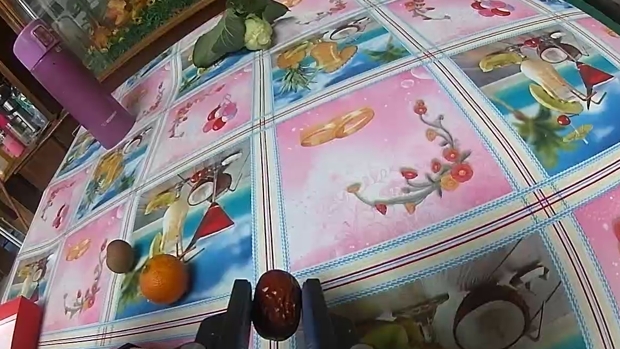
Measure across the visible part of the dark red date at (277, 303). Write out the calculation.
Actual size ≈ 2.7 cm
Opposite edges: (272, 340), (282, 270)
Apparent size = √((282 - 272)² + (340 - 270)²) = 71 px
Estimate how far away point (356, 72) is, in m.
0.243
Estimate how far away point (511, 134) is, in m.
0.144
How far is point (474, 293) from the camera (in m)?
0.115
